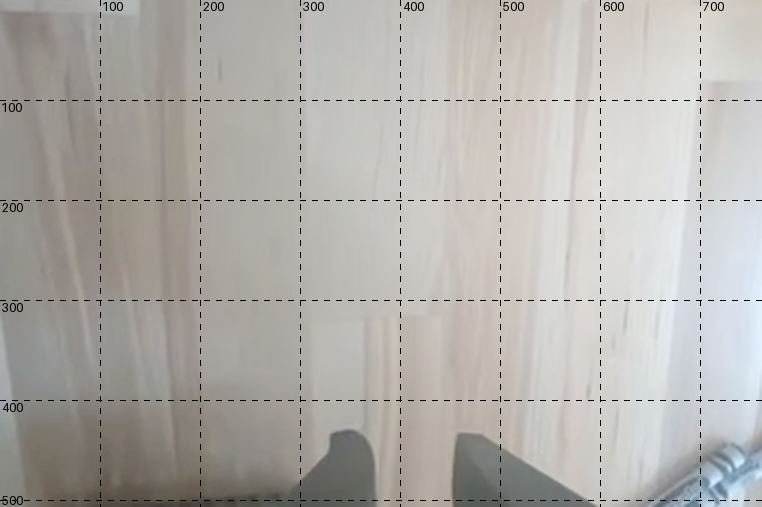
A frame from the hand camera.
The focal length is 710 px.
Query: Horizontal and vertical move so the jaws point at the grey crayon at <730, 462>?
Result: Right 13.4 centimetres, down 8.4 centimetres
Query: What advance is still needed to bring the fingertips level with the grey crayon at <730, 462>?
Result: 14.4 centimetres
